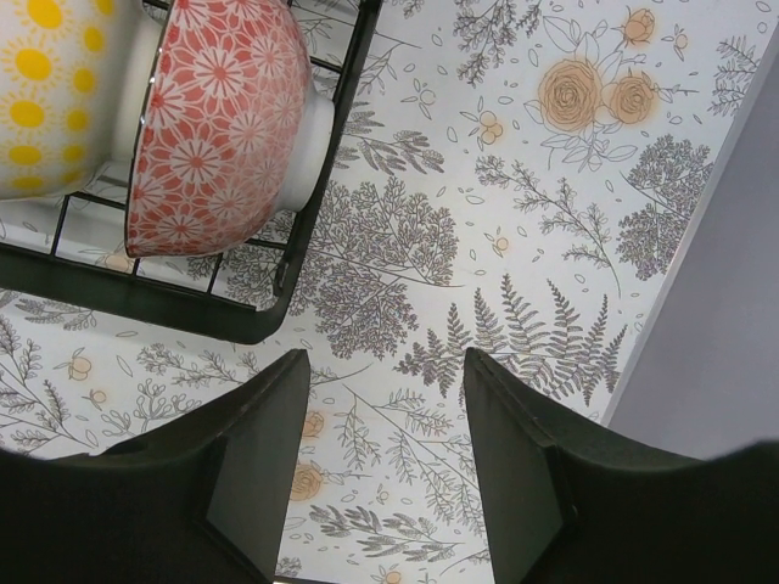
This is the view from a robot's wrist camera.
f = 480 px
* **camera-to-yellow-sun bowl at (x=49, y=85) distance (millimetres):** 136
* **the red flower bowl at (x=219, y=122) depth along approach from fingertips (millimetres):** 46
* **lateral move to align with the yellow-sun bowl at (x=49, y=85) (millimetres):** 97 left
